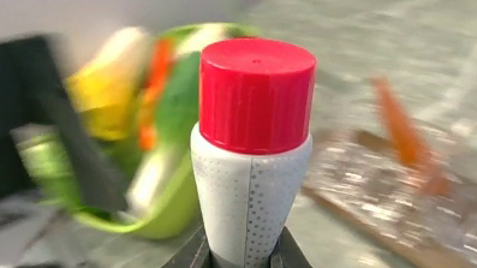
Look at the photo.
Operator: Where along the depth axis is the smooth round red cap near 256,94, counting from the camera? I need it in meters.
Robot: 0.095
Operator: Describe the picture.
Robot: A gripper's dark fingers are at a tapered, upright object in front of a blurry grey surface with a bowl and a board on it.
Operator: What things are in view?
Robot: A white container with a red top, a green bowl of colorful items, a board with clear shiny items and an orange object on it, and dark gripper parts.
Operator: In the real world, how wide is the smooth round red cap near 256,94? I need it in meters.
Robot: 0.024
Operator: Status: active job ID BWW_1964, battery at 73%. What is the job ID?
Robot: The job ID is BWW_1964.
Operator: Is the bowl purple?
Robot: No, it's green.
